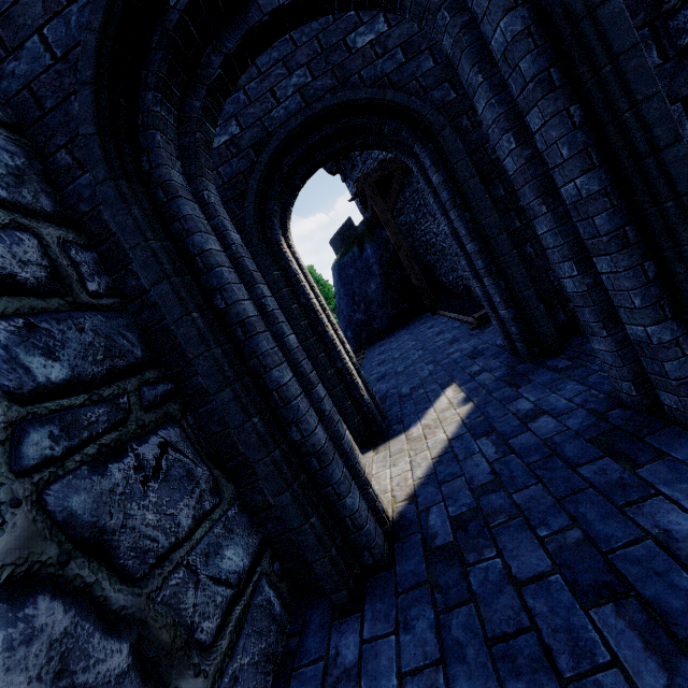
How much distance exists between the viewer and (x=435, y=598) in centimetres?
161

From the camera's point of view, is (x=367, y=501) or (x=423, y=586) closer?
(x=423, y=586)

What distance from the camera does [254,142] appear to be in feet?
12.2

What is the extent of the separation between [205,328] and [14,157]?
133 centimetres

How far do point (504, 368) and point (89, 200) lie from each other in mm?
3893

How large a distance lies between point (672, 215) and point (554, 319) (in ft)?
7.83

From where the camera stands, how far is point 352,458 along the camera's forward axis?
2.27 metres

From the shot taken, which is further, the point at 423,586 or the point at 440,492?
the point at 440,492

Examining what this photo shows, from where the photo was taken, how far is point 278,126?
144 inches

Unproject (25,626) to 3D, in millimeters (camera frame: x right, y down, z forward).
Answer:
(-893, 791, 964)

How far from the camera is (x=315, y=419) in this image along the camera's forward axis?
203 centimetres

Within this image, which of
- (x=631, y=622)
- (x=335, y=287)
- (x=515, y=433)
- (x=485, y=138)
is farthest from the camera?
(x=335, y=287)

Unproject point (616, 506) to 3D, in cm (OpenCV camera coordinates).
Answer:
(124, 74, 157)

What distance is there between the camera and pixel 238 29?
199 centimetres

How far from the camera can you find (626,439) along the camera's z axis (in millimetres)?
1926

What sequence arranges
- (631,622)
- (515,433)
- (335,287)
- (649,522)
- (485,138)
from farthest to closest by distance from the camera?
(335,287)
(485,138)
(515,433)
(649,522)
(631,622)

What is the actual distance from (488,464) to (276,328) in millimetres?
1698

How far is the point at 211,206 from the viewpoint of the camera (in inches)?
84.7

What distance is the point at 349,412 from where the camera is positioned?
371 centimetres

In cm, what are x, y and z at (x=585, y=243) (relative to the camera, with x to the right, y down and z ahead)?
(126, -52, 179)

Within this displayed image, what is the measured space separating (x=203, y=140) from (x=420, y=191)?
12252mm

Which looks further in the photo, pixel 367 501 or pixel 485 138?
pixel 485 138

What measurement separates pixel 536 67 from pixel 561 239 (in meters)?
0.85
